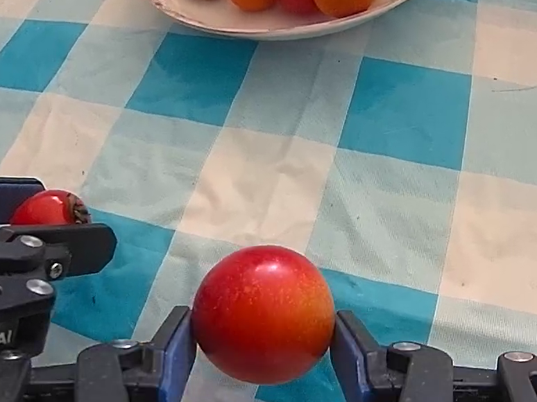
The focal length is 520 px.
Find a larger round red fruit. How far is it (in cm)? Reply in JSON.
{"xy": [261, 312], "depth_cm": 12.2}
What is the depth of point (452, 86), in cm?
23.0
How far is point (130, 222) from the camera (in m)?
0.223
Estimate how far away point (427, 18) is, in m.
0.254
